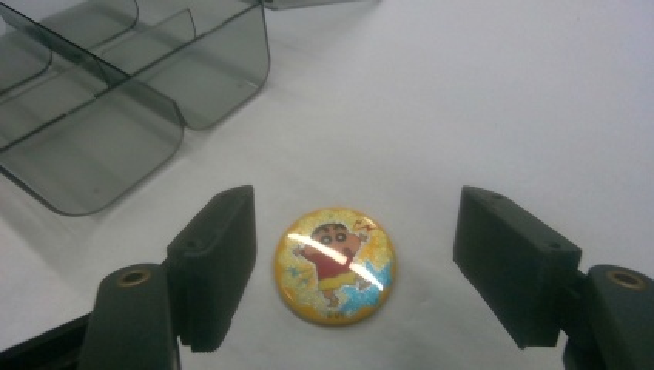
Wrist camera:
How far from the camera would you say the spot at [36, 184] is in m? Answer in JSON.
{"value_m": 0.117}

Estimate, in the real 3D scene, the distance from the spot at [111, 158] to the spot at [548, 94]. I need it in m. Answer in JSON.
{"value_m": 0.220}

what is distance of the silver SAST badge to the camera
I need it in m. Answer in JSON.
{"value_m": null}

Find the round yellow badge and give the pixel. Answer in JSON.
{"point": [335, 262]}

